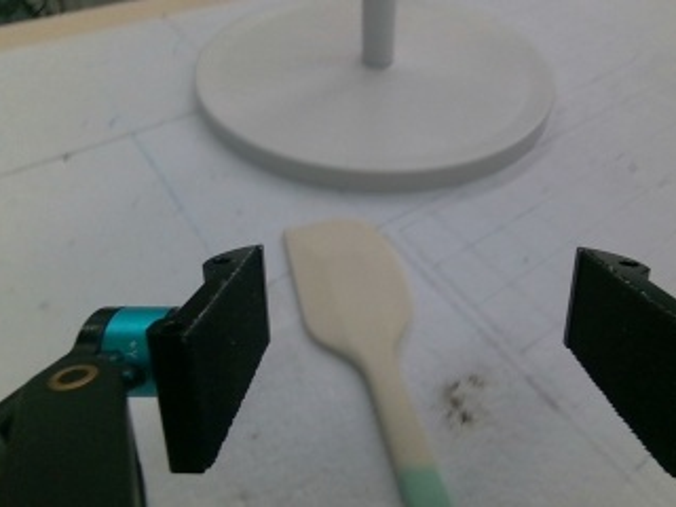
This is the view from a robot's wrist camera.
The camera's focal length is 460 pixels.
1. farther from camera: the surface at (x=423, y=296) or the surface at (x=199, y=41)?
surface at (x=199, y=41)
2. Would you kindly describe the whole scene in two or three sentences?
The view looks down past two black gripper jaws, with a shiny teal part beside the left one, onto a whitish surface marked with faint lines and dark smudges. A cream-coloured utensil with a flat head lies in the middle, its handle turning green at the bottom edge. Behind it stands a round, pale grey base with a post rising from its centre.
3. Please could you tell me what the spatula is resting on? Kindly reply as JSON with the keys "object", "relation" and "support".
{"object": "spatula", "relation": "on", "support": "white surface"}
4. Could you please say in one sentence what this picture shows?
A cream spatula with a green handle end lies on a marked white surface between two black gripper jaws, with a round, pale base and post behind it.
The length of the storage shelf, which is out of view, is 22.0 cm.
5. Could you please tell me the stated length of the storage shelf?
22.0 cm
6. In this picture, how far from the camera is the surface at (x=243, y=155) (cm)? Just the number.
23.3
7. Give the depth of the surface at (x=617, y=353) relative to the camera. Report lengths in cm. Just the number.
8.4
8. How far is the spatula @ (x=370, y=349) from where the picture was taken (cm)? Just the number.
16.3
